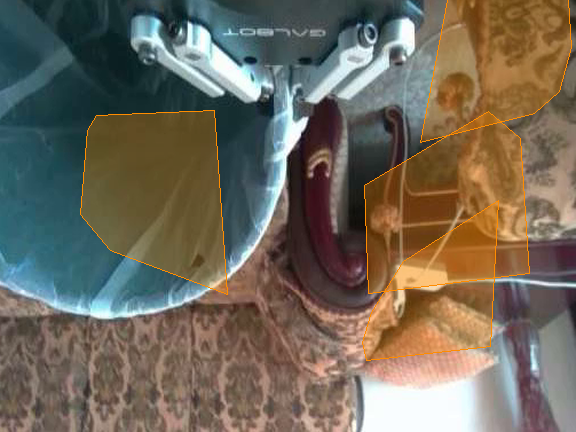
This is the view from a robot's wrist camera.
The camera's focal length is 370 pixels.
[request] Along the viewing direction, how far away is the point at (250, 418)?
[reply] 1.7 m from the camera.
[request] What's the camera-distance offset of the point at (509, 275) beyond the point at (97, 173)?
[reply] The point at (509, 275) is 1.1 m farther back.
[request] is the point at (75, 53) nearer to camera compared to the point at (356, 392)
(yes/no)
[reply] Yes.
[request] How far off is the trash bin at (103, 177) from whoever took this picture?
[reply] 0.3 m from the camera.
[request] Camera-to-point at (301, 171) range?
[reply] Close to 1.3 m.
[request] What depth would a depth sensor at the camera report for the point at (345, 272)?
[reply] 1.2 m, roughly.
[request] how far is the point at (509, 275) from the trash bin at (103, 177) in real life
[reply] Around 1.4 m.
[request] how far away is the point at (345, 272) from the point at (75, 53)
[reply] 1.0 m
